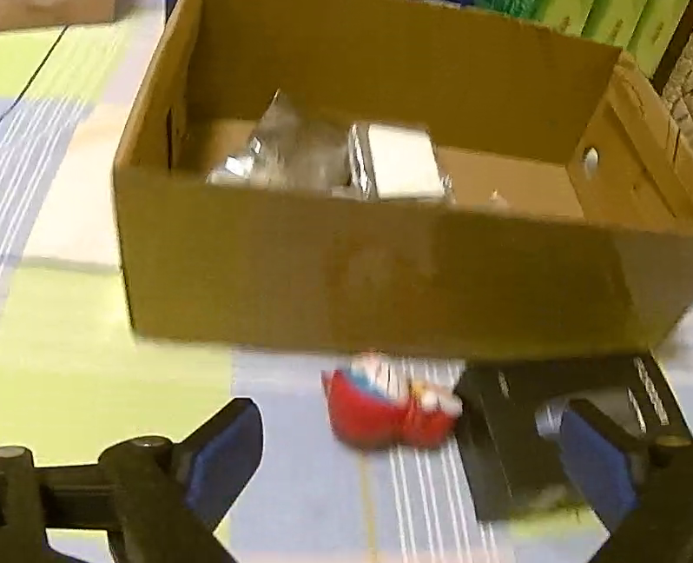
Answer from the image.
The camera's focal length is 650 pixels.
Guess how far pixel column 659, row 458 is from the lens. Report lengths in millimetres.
It's about 96 millimetres away.
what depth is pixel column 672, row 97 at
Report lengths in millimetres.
Pixel column 672, row 97 sits about 755 millimetres away.
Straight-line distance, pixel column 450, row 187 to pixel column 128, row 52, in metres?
The distance is about 0.317 metres.
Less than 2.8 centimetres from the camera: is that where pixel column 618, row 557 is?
No.
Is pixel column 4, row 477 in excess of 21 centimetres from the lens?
No.
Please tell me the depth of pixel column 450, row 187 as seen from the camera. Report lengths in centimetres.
Maybe 45.4 centimetres.
